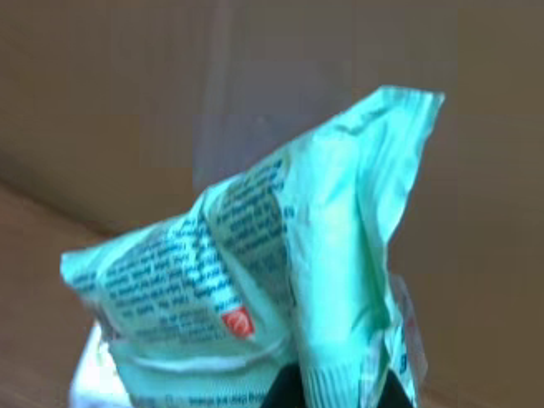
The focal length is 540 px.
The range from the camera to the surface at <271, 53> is 0.34 metres.
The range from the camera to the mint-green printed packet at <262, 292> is 0.10 metres.
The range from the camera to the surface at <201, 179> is 0.45 metres.
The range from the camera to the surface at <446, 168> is 0.33 metres.
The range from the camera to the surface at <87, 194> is 0.55 metres.
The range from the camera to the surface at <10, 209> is 0.57 metres.
